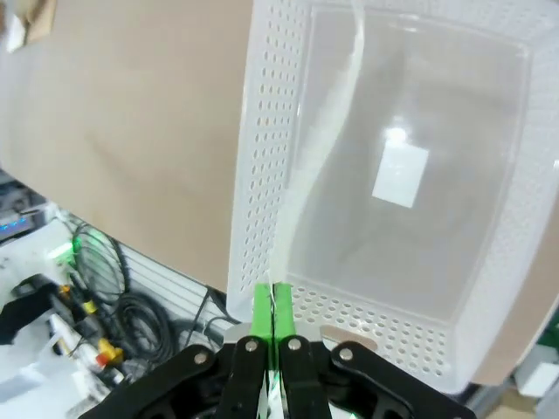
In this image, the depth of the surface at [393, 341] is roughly 10 in.
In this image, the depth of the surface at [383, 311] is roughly 11 in.
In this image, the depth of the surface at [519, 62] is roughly 7 in.
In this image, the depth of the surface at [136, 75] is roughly 13 in.
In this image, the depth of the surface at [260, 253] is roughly 11 in.
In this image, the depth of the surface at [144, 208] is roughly 15 in.
